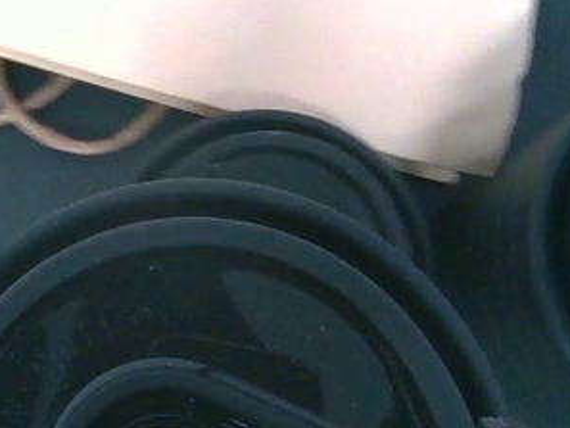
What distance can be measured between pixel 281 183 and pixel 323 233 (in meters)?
0.10

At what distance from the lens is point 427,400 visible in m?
0.10

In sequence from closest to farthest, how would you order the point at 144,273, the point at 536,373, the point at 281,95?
the point at 144,273 → the point at 536,373 → the point at 281,95

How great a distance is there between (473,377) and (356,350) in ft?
0.05

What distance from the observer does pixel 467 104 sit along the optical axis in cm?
22.6

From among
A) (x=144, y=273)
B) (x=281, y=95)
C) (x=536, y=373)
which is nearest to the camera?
(x=144, y=273)

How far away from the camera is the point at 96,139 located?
25.2cm

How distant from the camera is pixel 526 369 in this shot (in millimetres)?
196

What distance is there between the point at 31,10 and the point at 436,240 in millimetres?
143

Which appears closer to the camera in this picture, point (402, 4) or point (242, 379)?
point (242, 379)

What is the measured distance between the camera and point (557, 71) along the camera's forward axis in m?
0.28

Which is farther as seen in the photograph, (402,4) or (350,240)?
(402,4)

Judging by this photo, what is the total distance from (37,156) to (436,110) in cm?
13.1

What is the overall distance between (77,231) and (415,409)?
0.05 m

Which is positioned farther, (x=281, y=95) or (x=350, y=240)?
(x=281, y=95)

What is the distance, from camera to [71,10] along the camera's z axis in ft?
0.71

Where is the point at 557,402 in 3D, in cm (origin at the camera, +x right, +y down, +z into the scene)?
(6.5, 4.6, 19.5)

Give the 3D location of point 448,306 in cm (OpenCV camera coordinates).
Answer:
(2.1, 1.2, 10.5)

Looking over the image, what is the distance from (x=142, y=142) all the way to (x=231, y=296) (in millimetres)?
162

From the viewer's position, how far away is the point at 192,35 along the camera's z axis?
219 millimetres

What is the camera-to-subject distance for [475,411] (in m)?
0.10

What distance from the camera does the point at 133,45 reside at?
0.22m

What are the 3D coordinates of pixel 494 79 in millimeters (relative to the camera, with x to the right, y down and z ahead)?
(59, -39, 227)
